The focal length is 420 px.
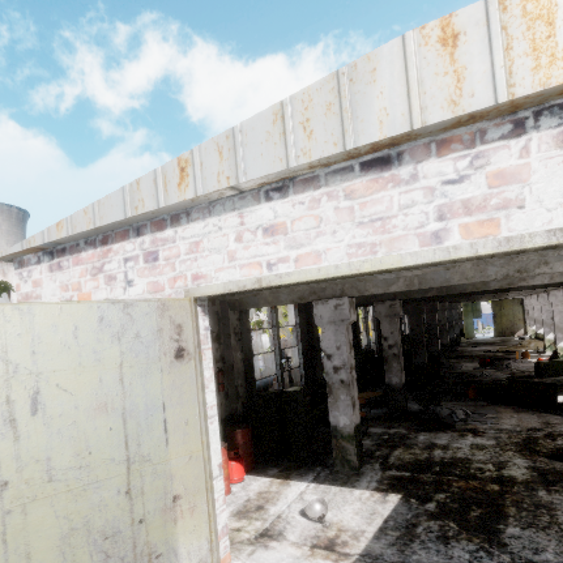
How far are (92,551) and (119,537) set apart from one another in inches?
10.8

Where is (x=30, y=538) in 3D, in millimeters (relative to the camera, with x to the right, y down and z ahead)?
(-2147, 2205, 3136)

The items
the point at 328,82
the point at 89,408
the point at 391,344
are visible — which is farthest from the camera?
the point at 391,344

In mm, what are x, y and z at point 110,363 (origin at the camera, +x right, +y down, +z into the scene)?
(-1695, 814, 3879)

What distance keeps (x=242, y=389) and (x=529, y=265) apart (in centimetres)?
691

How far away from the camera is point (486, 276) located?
864cm

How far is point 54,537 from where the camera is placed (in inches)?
129

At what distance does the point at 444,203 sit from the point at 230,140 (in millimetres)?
2092

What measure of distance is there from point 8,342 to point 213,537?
3.06 metres

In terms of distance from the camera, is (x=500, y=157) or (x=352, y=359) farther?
(x=352, y=359)

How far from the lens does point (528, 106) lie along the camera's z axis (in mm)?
3500

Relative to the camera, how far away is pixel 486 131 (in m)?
3.62

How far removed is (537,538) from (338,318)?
5.09 metres

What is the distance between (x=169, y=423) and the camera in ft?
13.9

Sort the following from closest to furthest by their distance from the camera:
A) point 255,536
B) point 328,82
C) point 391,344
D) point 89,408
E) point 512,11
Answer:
point 512,11 → point 89,408 → point 328,82 → point 255,536 → point 391,344

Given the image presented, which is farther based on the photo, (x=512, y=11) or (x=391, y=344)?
(x=391, y=344)

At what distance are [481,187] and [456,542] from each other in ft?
17.8

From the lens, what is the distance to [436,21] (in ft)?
11.8

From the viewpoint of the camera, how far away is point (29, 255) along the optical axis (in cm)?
609

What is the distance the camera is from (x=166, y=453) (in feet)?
13.6

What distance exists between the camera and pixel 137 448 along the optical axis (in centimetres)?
394

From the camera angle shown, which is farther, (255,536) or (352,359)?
(352,359)

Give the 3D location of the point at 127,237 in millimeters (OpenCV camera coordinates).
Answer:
(-1990, -558, 5216)
